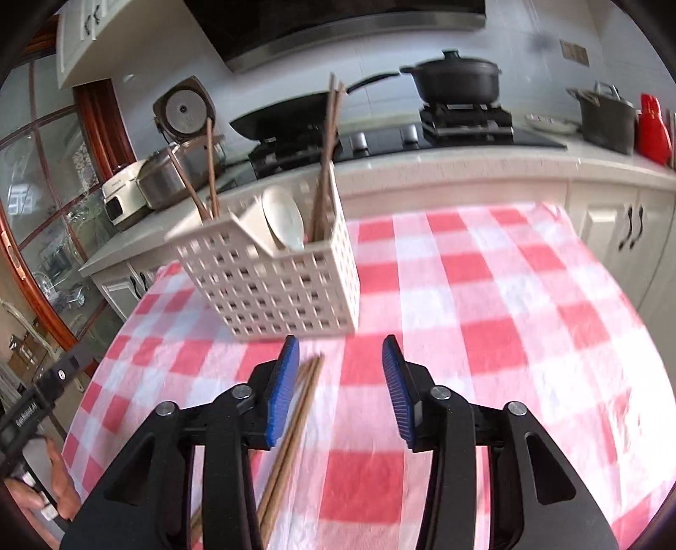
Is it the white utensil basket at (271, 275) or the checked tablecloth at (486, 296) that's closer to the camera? The white utensil basket
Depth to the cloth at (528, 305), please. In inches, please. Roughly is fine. 8 inches
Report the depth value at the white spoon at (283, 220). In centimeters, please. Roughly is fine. 24 centimeters
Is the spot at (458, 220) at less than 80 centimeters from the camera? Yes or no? Yes
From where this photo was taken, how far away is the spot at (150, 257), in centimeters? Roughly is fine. 56 centimeters
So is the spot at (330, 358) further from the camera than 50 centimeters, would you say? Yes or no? No
